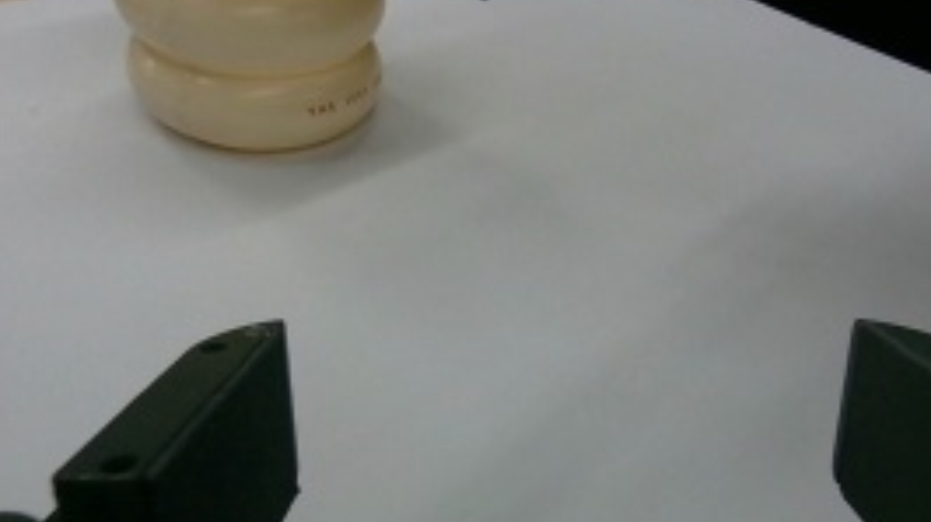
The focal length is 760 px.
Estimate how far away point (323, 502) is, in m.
0.20
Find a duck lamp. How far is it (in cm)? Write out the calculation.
Location: (257, 36)
Edges: (127, 22), (379, 22)
Span in the image = 379 - 127 = 252 px
Actual span ≈ 9.2 cm
Depth = focal length × actual span / span in the image = 760 × 9.2 / 252 = 27.7 cm
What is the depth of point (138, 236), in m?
0.26
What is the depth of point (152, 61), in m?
0.29
